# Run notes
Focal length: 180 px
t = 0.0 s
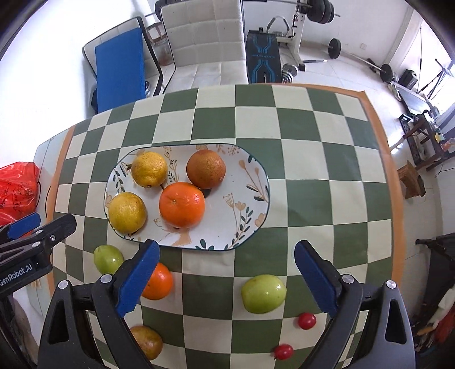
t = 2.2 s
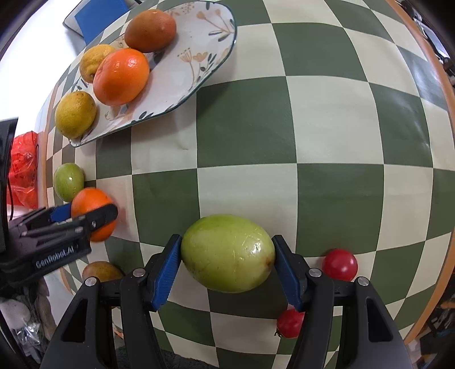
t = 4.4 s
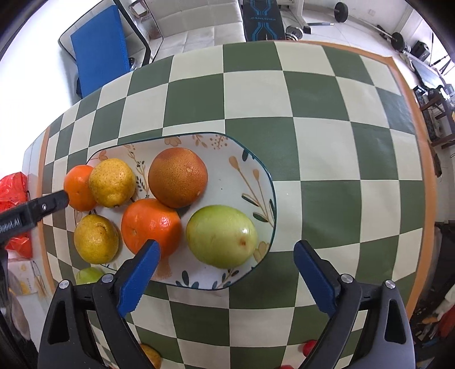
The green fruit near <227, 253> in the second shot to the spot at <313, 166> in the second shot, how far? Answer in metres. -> 0.086 m
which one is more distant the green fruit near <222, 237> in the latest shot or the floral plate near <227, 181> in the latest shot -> Looks like the floral plate.
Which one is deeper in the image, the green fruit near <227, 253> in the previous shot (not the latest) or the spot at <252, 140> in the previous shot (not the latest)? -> The farther one is the spot at <252, 140> in the previous shot (not the latest).
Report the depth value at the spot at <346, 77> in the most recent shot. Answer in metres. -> Roughly 0.165 m.
